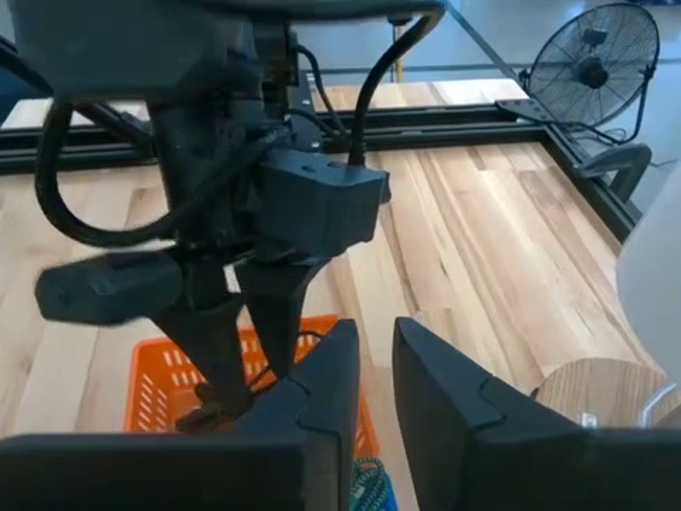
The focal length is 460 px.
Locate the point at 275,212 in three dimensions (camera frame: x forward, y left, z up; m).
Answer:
(0.203, 0.029, 0.019)

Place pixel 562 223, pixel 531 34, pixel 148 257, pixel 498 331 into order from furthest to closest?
1. pixel 531 34
2. pixel 562 223
3. pixel 498 331
4. pixel 148 257

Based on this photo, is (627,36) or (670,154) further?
(670,154)

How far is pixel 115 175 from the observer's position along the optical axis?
54.3cm

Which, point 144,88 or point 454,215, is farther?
point 454,215

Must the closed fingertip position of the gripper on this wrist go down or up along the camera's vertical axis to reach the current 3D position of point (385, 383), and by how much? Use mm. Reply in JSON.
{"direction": "down", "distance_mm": 84}

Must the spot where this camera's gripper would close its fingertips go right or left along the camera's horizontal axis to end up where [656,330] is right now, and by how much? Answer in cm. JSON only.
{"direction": "right", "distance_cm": 12.4}

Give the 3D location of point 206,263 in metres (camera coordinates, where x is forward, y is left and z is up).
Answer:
(0.202, 0.059, -0.003)

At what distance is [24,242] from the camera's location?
1.517ft

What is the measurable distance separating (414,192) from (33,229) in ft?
1.374

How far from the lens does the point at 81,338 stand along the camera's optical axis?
1.269 ft

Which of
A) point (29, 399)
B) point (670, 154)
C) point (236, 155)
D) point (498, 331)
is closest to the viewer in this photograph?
point (236, 155)

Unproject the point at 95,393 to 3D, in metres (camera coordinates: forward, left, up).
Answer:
(0.353, 0.191, -0.108)

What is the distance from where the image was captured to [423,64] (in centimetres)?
289.5

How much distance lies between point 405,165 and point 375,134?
0.202 ft

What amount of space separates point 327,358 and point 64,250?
467 mm

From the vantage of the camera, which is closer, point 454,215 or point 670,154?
point 454,215

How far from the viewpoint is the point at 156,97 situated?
15.0 centimetres

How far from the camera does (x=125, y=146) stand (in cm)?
55.6

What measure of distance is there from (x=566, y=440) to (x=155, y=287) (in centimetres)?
15.9

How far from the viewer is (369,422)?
286 millimetres

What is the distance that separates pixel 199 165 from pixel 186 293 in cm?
5.6

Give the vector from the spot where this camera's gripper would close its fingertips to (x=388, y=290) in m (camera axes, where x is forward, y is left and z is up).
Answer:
(0.328, -0.036, -0.014)

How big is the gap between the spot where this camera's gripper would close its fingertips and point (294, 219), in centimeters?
9.9

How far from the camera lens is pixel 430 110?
0.643 meters

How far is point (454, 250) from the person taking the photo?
0.479 m
